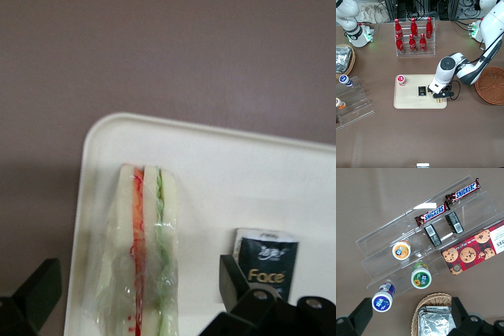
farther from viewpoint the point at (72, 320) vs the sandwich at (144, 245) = the point at (72, 320)
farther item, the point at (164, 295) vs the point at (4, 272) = the point at (4, 272)
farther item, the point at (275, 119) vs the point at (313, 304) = the point at (275, 119)
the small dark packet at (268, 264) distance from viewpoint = 24.1 cm
